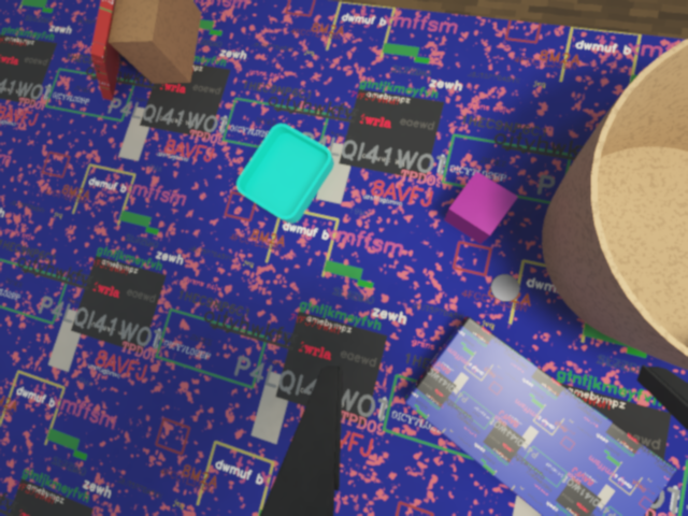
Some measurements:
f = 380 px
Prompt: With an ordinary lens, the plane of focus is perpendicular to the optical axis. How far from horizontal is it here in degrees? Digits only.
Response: 12

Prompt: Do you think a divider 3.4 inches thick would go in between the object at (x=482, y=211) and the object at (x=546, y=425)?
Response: no

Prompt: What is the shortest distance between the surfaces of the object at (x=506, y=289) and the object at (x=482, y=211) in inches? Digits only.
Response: 1.1

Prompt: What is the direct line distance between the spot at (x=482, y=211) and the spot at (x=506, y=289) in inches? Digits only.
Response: 2.6

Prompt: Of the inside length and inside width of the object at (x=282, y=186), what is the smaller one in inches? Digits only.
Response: 2.2

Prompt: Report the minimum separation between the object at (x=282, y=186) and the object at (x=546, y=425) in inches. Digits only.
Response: 6.0

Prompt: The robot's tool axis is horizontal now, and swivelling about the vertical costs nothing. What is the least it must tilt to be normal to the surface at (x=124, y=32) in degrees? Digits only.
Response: 90

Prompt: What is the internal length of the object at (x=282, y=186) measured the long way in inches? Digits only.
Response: 2.5

